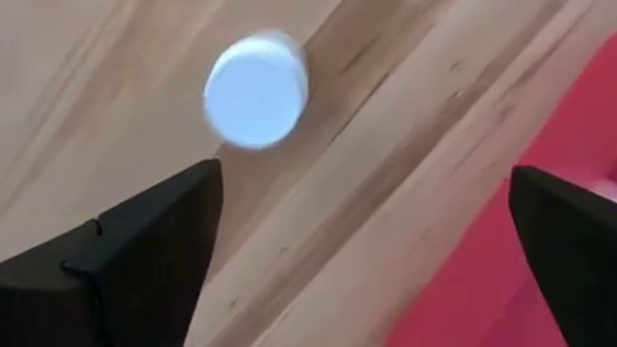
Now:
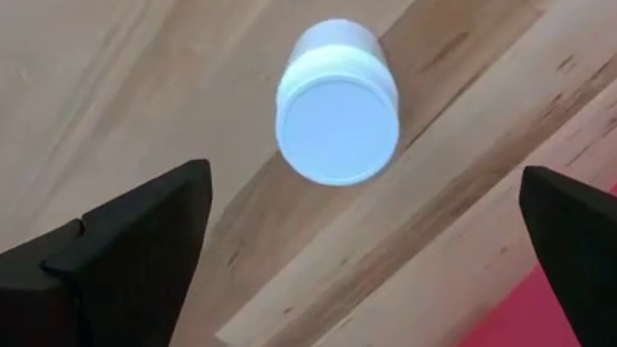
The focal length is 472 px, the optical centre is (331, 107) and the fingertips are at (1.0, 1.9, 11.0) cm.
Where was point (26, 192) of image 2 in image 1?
out of view
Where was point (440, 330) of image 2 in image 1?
[373, 319]
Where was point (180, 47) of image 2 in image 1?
[133, 60]
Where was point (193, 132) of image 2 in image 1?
[141, 139]
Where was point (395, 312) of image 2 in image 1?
[331, 302]
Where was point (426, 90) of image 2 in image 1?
[345, 90]
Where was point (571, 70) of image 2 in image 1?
[461, 71]
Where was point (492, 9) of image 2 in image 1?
[394, 21]
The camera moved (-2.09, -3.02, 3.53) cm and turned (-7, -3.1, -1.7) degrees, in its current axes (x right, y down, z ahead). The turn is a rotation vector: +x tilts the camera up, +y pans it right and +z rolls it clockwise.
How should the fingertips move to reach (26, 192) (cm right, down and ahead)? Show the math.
Match in image 1: out of view, so can't triangulate
Depth ~ 22.4 cm
Right of the camera ~ -14.7 cm
Down from the camera ~ 4.1 cm
From the fingertips = (right, down, depth) - fingertips = (-14.7, 4.1, 22.4) - (1.0, 1.9, 11.0) = (-15.7, 2.2, 11.4) cm
Between the fingers? no
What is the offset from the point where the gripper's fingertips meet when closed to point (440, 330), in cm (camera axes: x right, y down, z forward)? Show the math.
Match in image 1: (373, 319)
Lens distortion: small
Without the rotation = (373, 319) rotated by (7, 3.1, 1.7) degrees = (391, 255)
Parallax in y = 255 - 330 = -75 px
Pixels from centre = 255 - 107 = 148 px
Depth = (focal length * move down - pixels from centre * move ahead) / parallax = (472 * (-3.02) - 148 * 3.53) / (-75) = (-1425.44 - 522.44) / (-75) = -1947.88 / (-75) = 26.0 cm
Right of the camera = (x - centre x) * depth / focal length = (440 - 331) * 26.0 / 472 = 6.0 cm
Down from the camera = (y - centre y) * depth / focal length = (330 - 107) * 26.0 / 472 = 12.3 cm
From the fingertips = (right, down, depth) - fingertips = (6.0, 12.3, 26.0) - (1.0, 1.9, 11.0) = (5.0, 10.4, 15.0) cm
Between the fingers? no
